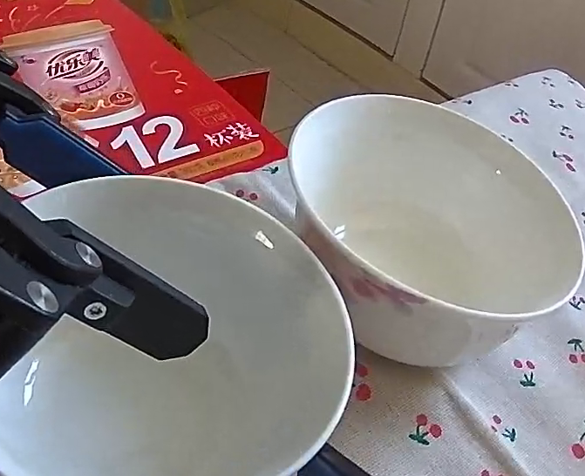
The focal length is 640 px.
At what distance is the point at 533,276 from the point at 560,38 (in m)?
0.996

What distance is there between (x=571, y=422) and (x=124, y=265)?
188 mm

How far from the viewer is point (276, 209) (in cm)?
27.3

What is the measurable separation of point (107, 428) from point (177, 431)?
0.70 inches

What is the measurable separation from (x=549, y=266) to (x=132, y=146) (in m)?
0.212

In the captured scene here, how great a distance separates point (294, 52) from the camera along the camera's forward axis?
5.029 ft

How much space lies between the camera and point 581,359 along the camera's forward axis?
0.837ft

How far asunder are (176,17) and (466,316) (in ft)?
4.024

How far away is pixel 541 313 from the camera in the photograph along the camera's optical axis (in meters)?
0.189

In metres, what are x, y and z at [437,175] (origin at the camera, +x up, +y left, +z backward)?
(0.025, -0.059, -0.258)

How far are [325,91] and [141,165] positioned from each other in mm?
1160

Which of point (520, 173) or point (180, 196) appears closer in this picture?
point (180, 196)

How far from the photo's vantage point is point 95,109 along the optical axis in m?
0.346

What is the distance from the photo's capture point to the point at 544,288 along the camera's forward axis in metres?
0.218

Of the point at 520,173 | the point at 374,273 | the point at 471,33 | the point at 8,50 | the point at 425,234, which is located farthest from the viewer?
the point at 471,33

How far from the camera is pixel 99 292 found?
0.413 ft

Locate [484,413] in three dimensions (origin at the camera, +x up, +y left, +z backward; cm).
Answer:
(-6.2, -7.2, -22.6)

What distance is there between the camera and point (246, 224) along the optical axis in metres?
0.193

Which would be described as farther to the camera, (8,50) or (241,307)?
(8,50)

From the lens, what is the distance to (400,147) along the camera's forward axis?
256 mm

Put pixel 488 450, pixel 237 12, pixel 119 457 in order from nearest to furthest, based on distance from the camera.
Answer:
pixel 119 457
pixel 488 450
pixel 237 12

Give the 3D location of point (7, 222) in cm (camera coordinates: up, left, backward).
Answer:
(0.3, 5.0, -10.8)

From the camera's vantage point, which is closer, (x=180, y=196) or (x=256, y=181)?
(x=180, y=196)
